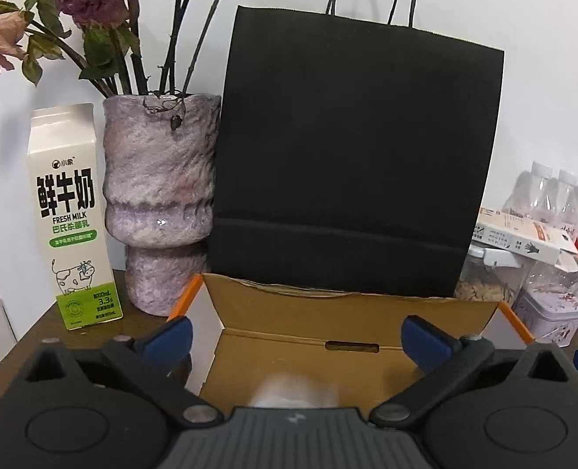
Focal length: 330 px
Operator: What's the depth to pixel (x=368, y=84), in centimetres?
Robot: 25.2 cm.
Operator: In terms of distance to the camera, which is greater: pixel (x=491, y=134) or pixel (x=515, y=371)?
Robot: Pixel (x=491, y=134).
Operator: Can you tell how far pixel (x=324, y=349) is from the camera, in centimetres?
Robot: 32.3 cm.
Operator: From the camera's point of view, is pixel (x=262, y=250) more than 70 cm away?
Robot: No.
